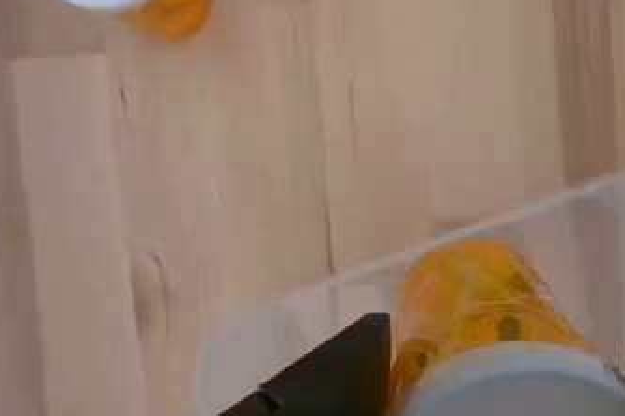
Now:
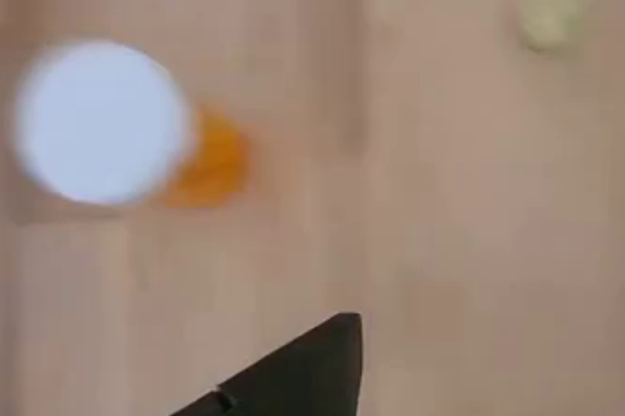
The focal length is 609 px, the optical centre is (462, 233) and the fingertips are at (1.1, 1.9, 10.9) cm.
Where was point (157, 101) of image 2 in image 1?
out of view
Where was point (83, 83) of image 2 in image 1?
out of view
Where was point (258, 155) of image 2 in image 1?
out of view
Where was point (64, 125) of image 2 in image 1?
out of view
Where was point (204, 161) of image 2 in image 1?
out of view
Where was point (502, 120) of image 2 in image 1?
out of view
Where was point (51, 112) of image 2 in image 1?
out of view
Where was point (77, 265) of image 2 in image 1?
[64, 94]
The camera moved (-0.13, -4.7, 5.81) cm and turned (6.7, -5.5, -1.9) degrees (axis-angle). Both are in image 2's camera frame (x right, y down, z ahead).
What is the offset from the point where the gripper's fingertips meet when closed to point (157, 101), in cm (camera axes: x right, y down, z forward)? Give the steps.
Match in image 1: out of view, so can't triangulate
Depth by eye ≈ 16.4 cm
Right of the camera = (x - centre x) × depth / focal length = (157 - 462) × 16.4 / 609 = -8.2 cm
Down from the camera = (y - centre y) × depth / focal length = (101 - 233) × 16.4 / 609 = -3.6 cm
From the fingertips = (right, down, depth) - fingertips = (-8.2, -3.6, 16.4) - (1.1, 1.9, 10.9) = (-9.3, -5.5, 5.5) cm
Between the fingers? no
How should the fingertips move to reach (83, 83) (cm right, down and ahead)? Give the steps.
Match in image 1: out of view, so can't triangulate
Depth by eye ≈ 16.1 cm
Right of the camera ≈ -10.2 cm
Down from the camera ≈ -4.0 cm
From the fingertips = (right, down, depth) - fingertips = (-10.2, -4.0, 16.1) - (1.1, 1.9, 10.9) = (-11.3, -5.9, 5.2) cm
Between the fingers? no
